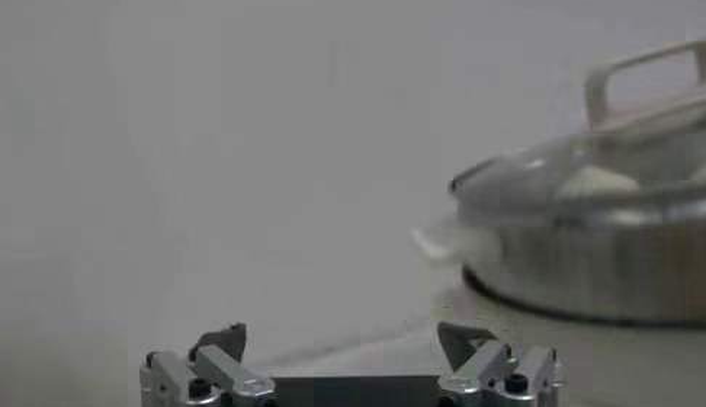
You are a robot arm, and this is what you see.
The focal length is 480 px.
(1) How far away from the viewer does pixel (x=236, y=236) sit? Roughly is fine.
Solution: 0.62 meters.
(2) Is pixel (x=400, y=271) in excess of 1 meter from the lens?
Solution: No.
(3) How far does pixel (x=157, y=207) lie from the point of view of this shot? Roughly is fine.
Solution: 0.60 meters.
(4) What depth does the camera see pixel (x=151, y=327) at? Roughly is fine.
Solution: 0.62 meters.
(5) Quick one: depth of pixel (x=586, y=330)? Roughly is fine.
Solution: 0.27 meters.
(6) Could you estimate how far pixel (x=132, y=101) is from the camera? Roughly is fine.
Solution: 0.58 meters.
